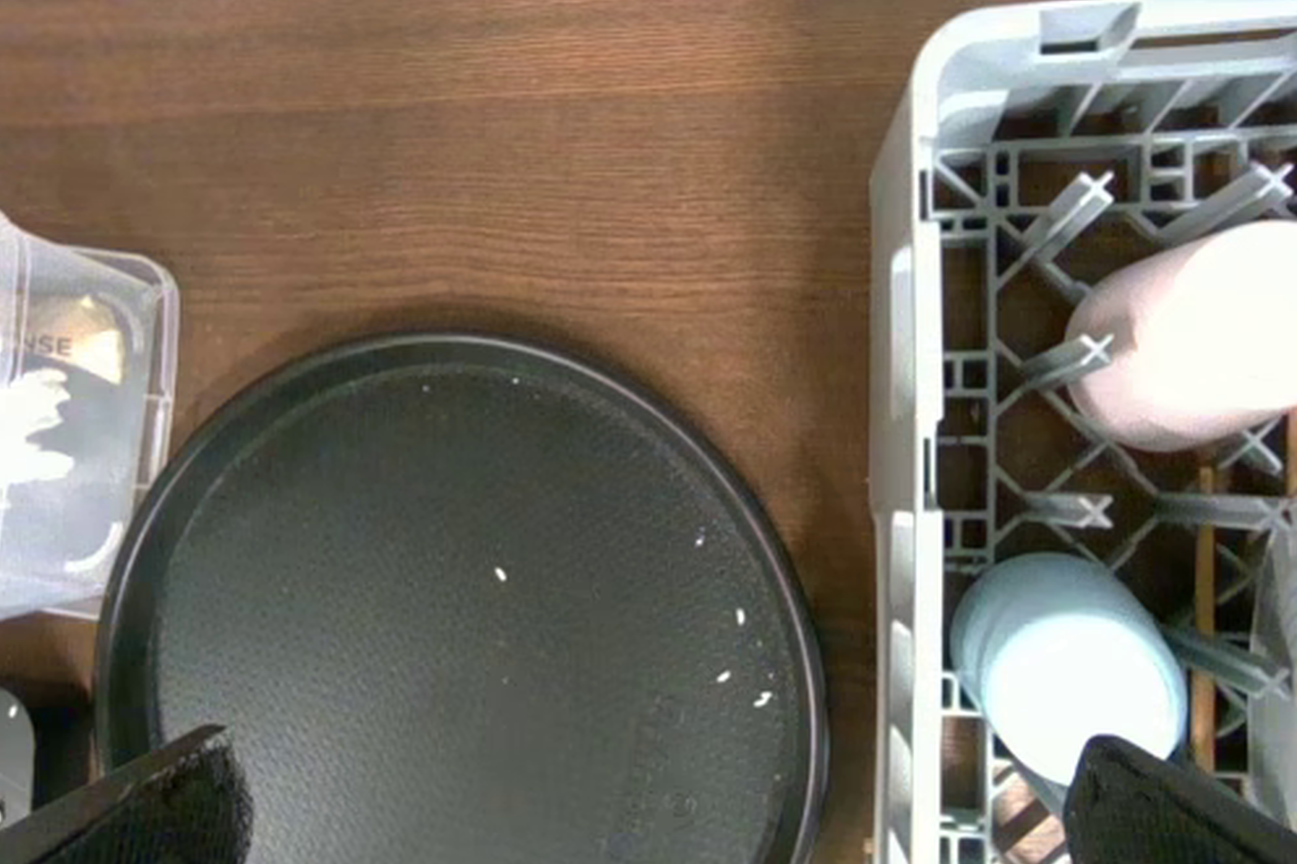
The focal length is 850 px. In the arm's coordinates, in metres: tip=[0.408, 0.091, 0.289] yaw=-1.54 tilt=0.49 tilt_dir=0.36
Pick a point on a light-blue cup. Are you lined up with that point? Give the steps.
Light-blue cup: pixel (1066, 666)
Going straight down, the gripper lands at: (758, 568)
Error right in the picture ~ 0.099 m
Error up in the picture ~ -0.021 m
Picture right, in the arm's axes = (cos(yaw), sin(yaw)) = (cos(-1.54), sin(-1.54)) = (0.031, -1.000)
Picture up, in the arm's axes = (-sin(yaw), cos(yaw)) = (1.000, 0.031)
Move = error right * picture right + error up * picture up = 0.099 * (0.031, -1.000) + (-0.021) * (1.000, 0.031) = (-0.018, -0.100) m
New position = tip + move = (0.408, 0.091) + (-0.018, -0.100) = (0.390, -0.009) m
Distance to move = sqrt((-0.018)**2 + (-0.100)**2) = 0.102 m
Lined up (within 0.02 m)? 0.102 >= 0.02, so no
